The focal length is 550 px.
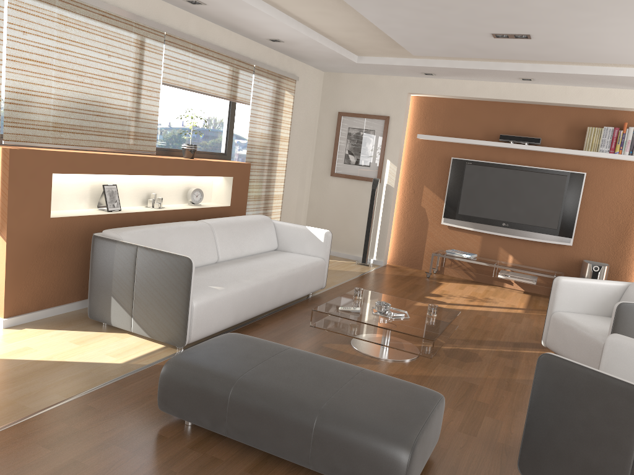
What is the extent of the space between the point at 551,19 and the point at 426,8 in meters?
0.86

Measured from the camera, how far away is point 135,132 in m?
4.58

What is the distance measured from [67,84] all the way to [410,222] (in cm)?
481

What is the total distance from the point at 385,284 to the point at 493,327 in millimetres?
1538

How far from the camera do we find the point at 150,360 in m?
3.46

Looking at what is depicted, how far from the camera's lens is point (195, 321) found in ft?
11.9

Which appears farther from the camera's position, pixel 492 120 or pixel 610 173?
pixel 492 120

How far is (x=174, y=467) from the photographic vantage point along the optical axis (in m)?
2.38

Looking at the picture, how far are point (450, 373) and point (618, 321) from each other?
120 centimetres

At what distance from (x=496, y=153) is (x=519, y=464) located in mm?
5056

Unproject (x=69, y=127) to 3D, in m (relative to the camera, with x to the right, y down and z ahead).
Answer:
(-1.80, -0.80, 3.99)

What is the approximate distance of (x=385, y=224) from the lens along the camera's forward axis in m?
7.41

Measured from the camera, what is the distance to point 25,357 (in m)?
3.29

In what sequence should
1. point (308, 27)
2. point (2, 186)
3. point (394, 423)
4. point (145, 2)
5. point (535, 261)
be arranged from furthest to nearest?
1. point (535, 261)
2. point (308, 27)
3. point (145, 2)
4. point (2, 186)
5. point (394, 423)

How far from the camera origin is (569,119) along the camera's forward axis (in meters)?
6.57

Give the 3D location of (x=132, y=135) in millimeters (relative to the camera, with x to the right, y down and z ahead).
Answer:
(-1534, -845, 4558)

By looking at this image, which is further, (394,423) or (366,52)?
(366,52)

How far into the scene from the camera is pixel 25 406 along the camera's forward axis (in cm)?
274

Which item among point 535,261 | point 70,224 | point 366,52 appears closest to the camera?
point 70,224

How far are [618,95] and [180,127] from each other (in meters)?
4.79

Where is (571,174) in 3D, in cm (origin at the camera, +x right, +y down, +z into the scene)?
(303, -75, 653)

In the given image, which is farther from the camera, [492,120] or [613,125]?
[492,120]

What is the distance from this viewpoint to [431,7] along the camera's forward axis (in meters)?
3.86
